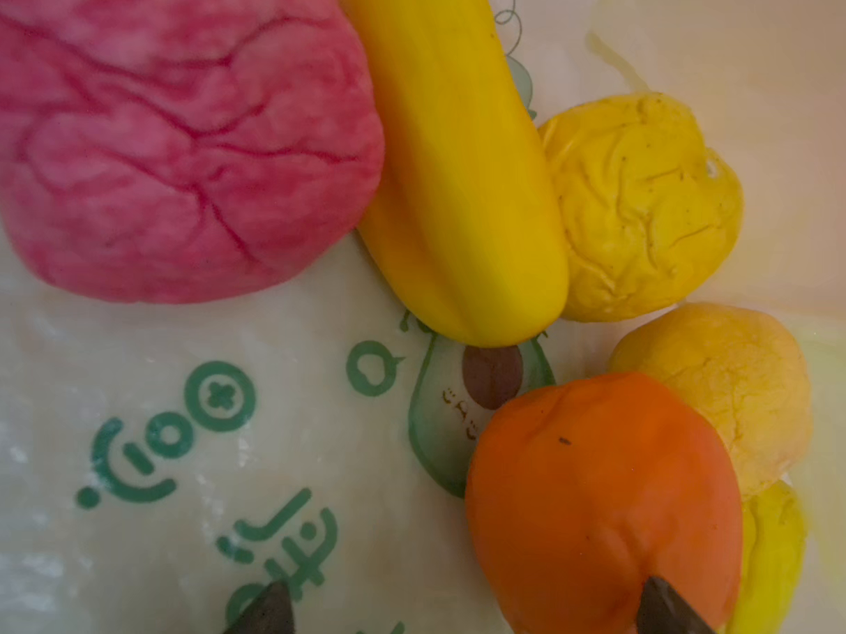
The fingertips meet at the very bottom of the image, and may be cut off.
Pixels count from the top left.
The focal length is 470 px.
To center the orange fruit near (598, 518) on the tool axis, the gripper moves 30 millimetres right and 11 millimetres up.
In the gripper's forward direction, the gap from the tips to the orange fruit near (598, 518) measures 11 millimetres.
